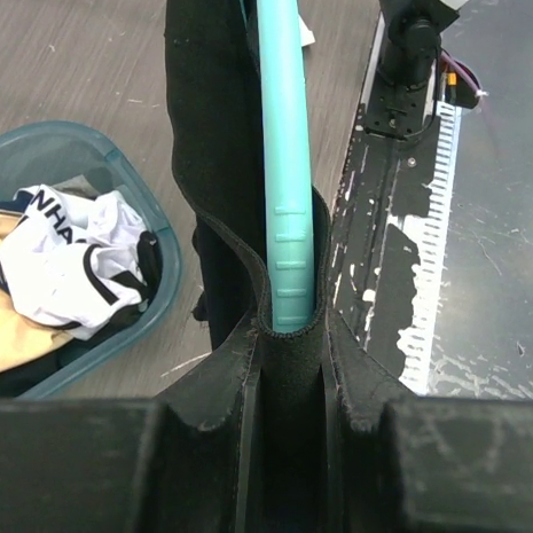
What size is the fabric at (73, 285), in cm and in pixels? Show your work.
Real size ~ 13.5 cm
Edge pixels: (73, 195), (73, 335)
Apparent size = 335 - 195 = 140 px
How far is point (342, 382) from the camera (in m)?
0.088
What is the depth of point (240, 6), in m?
0.151
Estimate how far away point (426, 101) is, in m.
0.618
